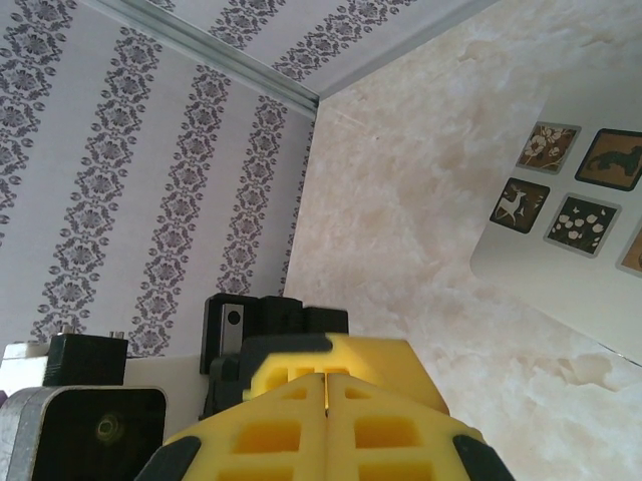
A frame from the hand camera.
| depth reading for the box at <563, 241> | 28.0 cm |
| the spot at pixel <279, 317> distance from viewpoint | 18.3 cm |
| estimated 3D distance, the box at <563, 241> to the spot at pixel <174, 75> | 69.5 cm |
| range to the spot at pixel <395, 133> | 59.1 cm |
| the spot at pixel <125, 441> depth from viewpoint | 12.3 cm |
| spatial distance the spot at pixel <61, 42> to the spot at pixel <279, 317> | 68.5 cm |
